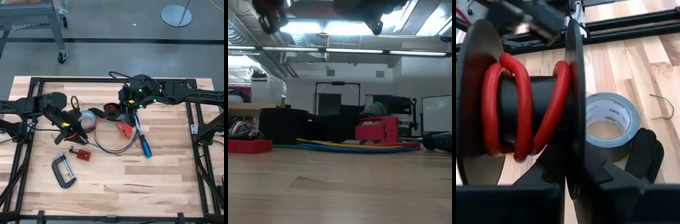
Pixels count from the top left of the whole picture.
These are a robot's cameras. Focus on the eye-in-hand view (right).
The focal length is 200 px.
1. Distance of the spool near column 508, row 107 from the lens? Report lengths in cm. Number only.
9.1
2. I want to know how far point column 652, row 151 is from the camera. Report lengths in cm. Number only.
32.5
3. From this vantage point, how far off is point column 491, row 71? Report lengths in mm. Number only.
92
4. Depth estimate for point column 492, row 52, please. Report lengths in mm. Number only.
104
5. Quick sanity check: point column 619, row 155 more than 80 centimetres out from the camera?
Nope
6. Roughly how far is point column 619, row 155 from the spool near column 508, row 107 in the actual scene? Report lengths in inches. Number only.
11.3
